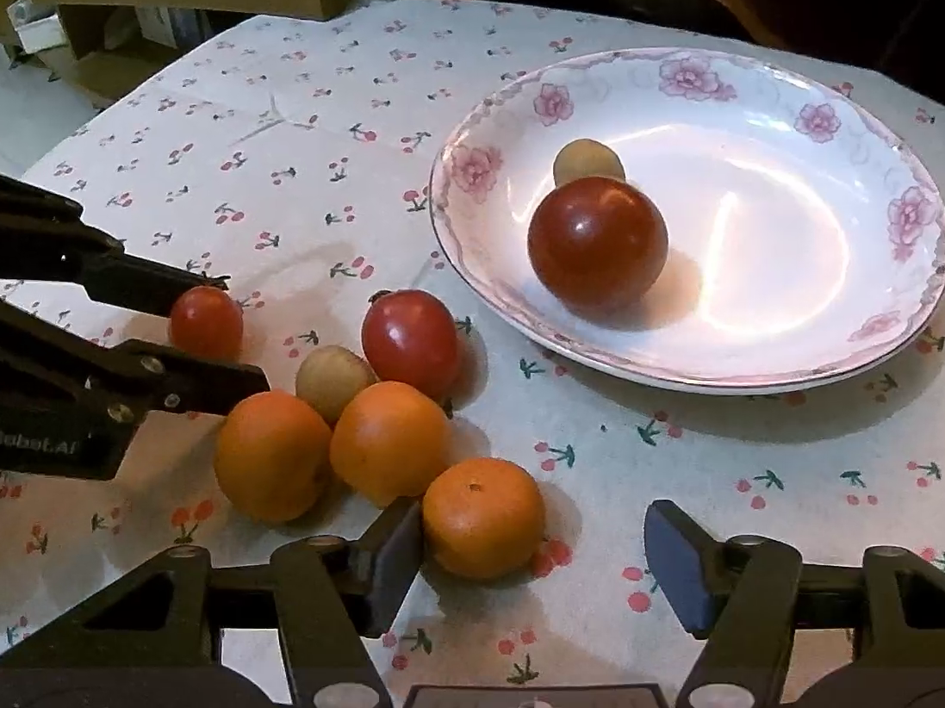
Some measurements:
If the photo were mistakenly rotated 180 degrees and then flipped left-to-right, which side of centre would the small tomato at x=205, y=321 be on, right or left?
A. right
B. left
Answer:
B.
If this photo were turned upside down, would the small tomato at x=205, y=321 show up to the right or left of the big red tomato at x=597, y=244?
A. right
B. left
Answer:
A.
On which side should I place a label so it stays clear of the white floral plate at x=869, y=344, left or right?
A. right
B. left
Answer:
B.
